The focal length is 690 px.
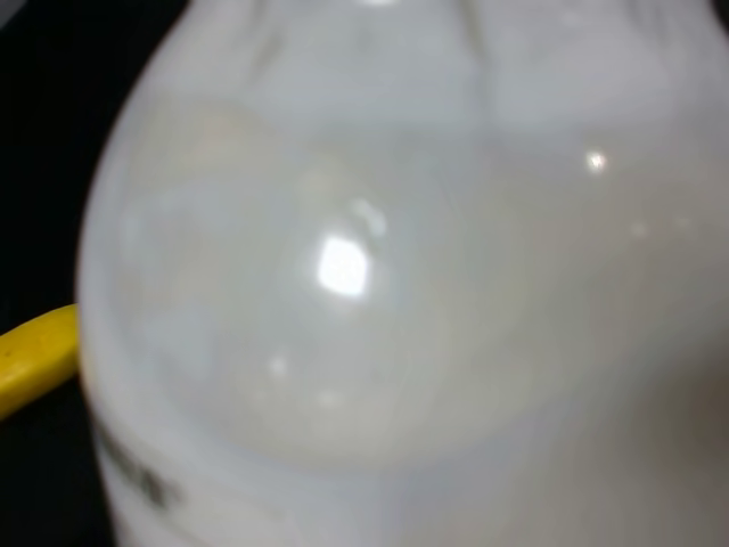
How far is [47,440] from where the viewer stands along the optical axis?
1.107 feet

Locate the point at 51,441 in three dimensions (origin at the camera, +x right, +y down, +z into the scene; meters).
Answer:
(-0.150, 0.083, 0.337)

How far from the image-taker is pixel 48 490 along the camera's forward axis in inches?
12.81

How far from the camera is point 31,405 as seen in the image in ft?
1.138

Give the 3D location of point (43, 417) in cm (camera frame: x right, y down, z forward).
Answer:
(-15.7, 7.2, 34.3)

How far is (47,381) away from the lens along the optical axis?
34.0cm

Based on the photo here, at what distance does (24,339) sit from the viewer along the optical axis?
1.118 ft

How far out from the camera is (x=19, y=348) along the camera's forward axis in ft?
1.110

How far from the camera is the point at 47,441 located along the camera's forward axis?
33.7 cm

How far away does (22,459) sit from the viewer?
0.335 m

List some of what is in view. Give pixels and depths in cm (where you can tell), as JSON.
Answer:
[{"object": "bottle", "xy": [398, 274]}, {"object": "yellow banana", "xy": [34, 354], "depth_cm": 33.8}]
